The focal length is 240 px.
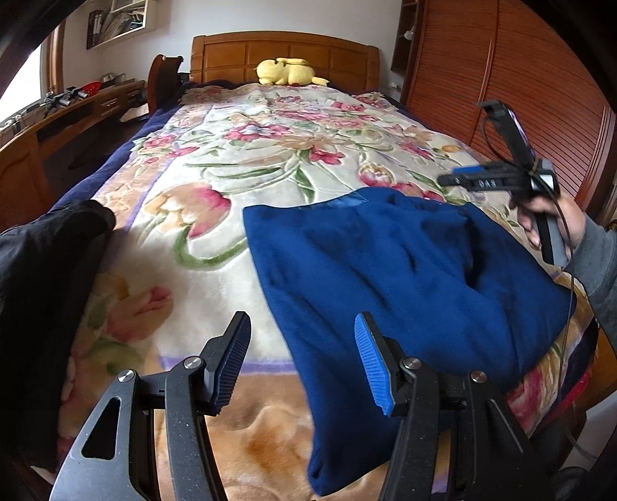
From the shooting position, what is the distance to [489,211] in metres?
0.449

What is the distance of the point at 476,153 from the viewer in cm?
64.5

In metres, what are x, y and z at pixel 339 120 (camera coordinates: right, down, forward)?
(0.146, -0.544, 0.816)

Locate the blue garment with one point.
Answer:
(393, 278)

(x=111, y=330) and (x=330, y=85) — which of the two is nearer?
(x=111, y=330)

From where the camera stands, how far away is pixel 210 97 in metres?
1.023

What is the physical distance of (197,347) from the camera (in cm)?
18.1

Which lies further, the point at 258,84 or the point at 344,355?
the point at 258,84

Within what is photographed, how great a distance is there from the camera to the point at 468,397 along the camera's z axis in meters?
0.054

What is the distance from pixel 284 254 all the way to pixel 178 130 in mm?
720

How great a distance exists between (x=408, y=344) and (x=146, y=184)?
0.493m

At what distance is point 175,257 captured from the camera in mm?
258

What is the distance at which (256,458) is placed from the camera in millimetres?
113

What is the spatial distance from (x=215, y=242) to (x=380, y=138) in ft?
2.097

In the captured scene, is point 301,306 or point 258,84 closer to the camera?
point 301,306

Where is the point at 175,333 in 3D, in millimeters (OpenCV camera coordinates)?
(-115, 68, 187)

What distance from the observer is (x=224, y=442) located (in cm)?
11.7

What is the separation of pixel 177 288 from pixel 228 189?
205mm

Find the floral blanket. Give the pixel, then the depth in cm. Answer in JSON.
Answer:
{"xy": [239, 162], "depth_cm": 44.6}
